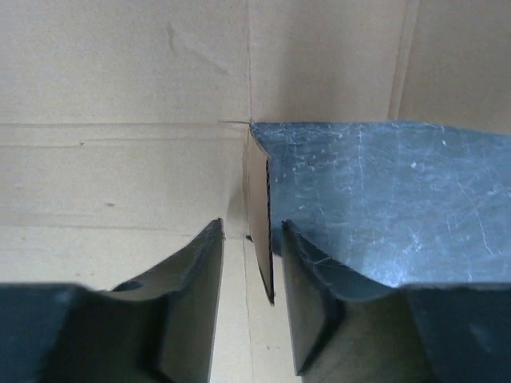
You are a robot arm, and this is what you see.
tool tip to the compact ready-made brown cardboard box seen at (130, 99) along axis (m)	0.042
the compact ready-made brown cardboard box left or right of hand	left
